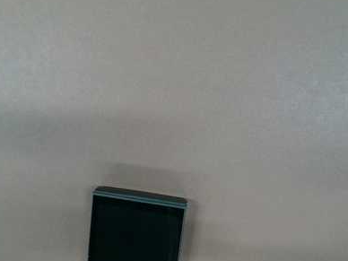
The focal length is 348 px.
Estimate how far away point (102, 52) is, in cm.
25.5
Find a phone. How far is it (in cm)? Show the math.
Pixel: (137, 240)
Endpoints: (89, 237), (179, 251)
Apparent span = √((179 - 89)² + (251 - 237)²) = 91 px
Physical span ≈ 6.9 cm
Depth = focal length · physical span / apparent span = 348 · 6.9 / 91 = 26.4 cm
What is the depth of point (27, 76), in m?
0.26
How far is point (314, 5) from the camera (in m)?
0.24
